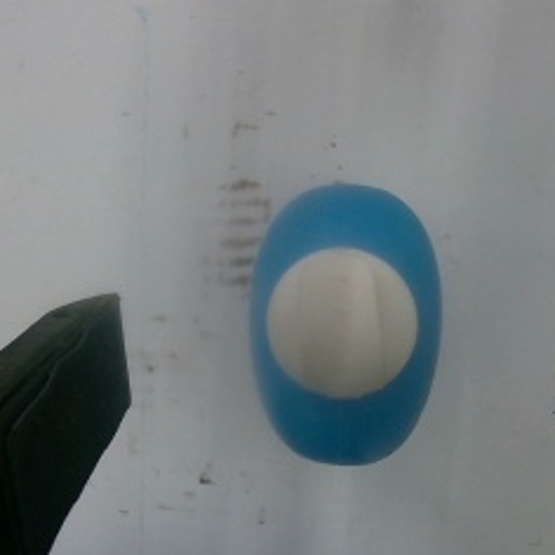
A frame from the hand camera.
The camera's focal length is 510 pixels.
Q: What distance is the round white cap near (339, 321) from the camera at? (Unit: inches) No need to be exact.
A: Looks like 4 in.
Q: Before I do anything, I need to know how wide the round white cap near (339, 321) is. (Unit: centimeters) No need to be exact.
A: The round white cap near (339, 321): about 3 cm.
